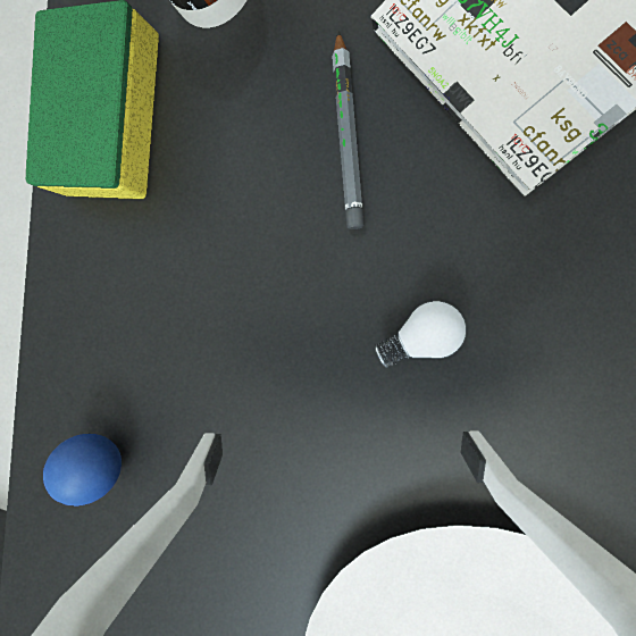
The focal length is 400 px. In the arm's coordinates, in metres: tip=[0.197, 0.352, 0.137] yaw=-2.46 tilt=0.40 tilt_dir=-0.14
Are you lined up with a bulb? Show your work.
Bulb: pixel (425, 334)
Spot straight below the gripper: (367, 405)
Gap right in the picture ≈ 0.032 m
Gap up in the picture ≈ 0.042 m
Picture right, in the arm's axes = (cos(yaw), sin(yaw)) = (cos(-2.46), sin(-2.46)) = (-0.777, -0.630)
Picture up, in the arm's axes = (-sin(yaw), cos(yaw)) = (0.630, -0.777)
Move = gap right × picture right + gap up × picture up = 0.032 × (-0.777, -0.630) + 0.042 × (0.630, -0.777) = (0.002, -0.053) m
Target = tip + move = (0.197, 0.352) + (0.002, -0.053) = (0.199, 0.299) m
Length of the move = √(0.002² + (-0.053)²) = 0.053 m
Lined up (within 0.02 m)? 0.053 ≥ 0.02, so no
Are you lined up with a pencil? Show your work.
Pencil: pixel (348, 135)
Spot straight below the gripper: (367, 405)
Gap right in the picture ≈ -0.008 m
Gap up in the picture ≈ 0.148 m
Picture right, in the arm's axes = (cos(yaw), sin(yaw)) = (cos(-2.46), sin(-2.46)) = (-0.777, -0.630)
Picture up, in the arm's axes = (-sin(yaw), cos(yaw)) = (0.630, -0.777)
Move = gap right × picture right + gap up × picture up = -0.008 × (-0.777, -0.630) + 0.148 × (0.630, -0.777) = (0.099, -0.110) m
Target = tip + move = (0.197, 0.352) + (0.099, -0.110) = (0.296, 0.242) m
Length of the move = √(0.099² + (-0.110)²) = 0.148 m
Lined up (within 0.02 m)? 0.148 ≥ 0.02, so no
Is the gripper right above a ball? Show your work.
Ball: pixel (82, 469)
Spot straight below the gripper: (367, 405)
Gap right in the picture ≈ -0.164 m
Gap up in the picture ≈ -0.038 m
Picture right, in the arm's axes = (cos(yaw), sin(yaw)) = (cos(-2.46), sin(-2.46)) = (-0.777, -0.630)
Picture up, in the arm's axes = (-sin(yaw), cos(yaw)) = (0.630, -0.777)
Move = gap right × picture right + gap up × picture up = -0.164 × (-0.777, -0.630) + (-0.038) × (0.630, -0.777) = (0.103, 0.133) m
Target = tip + move = (0.197, 0.352) + (0.103, 0.133) = (0.300, 0.485) m
Length of the move = √(0.103² + 0.133²) = 0.168 m
Lined up (within 0.02 m)? 0.168 ≥ 0.02, so no
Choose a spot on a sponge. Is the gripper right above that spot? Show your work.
Sponge: pixel (91, 101)
Spot straight below the gripper: (367, 405)
Gap right in the picture ≈ -0.157 m
Gap up in the picture ≈ 0.178 m
Picture right, in the arm's axes = (cos(yaw), sin(yaw)) = (cos(-2.46), sin(-2.46)) = (-0.777, -0.630)
Picture up, in the arm's axes = (-sin(yaw), cos(yaw)) = (0.630, -0.777)
Move = gap right × picture right + gap up × picture up = -0.157 × (-0.777, -0.630) + 0.178 × (0.630, -0.777) = (0.234, -0.039) m
Target = tip + move = (0.197, 0.352) + (0.234, -0.039) = (0.431, 0.313) m
Length of the move = √(0.234² + (-0.039)²) = 0.237 m
Lined up (within 0.02 m)? 0.237 ≥ 0.02, so no
